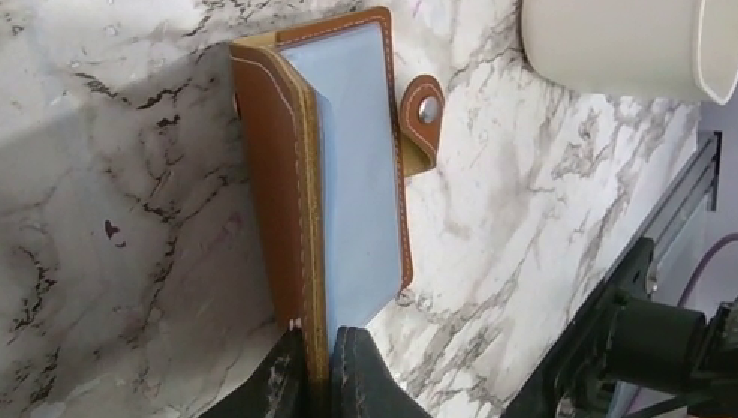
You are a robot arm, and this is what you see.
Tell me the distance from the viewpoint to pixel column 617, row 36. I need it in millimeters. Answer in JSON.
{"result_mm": 277}

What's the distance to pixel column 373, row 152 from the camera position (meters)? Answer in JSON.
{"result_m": 0.213}

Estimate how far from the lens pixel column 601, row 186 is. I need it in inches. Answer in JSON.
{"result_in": 17.3}

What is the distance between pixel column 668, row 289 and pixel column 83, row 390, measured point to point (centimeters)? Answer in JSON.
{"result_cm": 59.8}

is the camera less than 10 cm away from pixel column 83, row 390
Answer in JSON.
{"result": false}

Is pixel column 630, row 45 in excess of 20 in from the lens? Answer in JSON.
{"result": false}

